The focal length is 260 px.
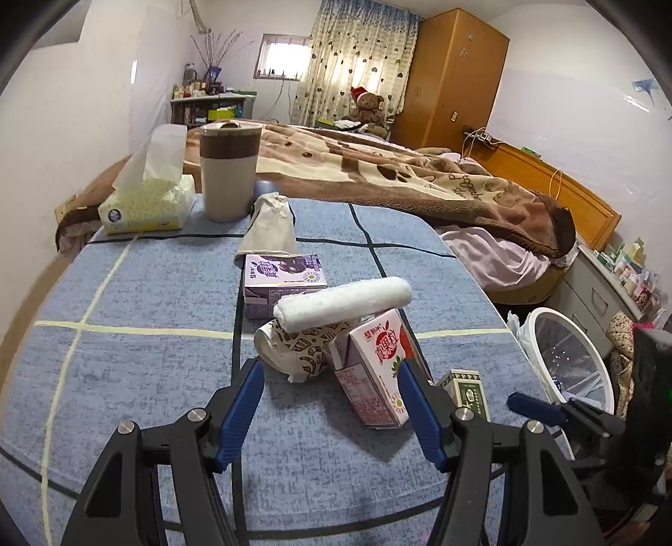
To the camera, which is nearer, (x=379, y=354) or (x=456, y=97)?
(x=379, y=354)

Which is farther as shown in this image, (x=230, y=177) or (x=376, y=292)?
(x=230, y=177)

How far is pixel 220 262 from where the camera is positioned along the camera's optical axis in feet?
0.87

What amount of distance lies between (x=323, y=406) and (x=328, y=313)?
7.0 centimetres

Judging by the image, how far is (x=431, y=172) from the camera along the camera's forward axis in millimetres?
1018

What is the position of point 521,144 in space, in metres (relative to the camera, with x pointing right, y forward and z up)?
(1.342, 1.371, 0.975)

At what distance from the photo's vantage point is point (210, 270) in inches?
9.99

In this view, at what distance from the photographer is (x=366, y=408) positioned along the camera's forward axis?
152 millimetres

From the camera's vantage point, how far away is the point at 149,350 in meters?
0.16

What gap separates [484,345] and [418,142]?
2094 millimetres

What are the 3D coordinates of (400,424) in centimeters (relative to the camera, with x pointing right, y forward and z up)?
(4.0, 13.7, -9.2)

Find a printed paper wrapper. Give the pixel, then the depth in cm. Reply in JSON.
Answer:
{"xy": [292, 350], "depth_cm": 17.0}

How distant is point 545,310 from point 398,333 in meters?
0.35

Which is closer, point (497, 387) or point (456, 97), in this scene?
point (497, 387)

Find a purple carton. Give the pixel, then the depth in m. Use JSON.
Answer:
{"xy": [285, 274], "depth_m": 0.219}

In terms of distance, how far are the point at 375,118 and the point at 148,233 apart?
2.51 metres

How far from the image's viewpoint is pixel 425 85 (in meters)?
1.72

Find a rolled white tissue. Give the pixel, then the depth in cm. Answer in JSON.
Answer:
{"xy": [341, 303], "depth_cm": 16.8}

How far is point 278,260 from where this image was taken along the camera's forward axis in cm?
23.4

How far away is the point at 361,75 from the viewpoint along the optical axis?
6.629 ft
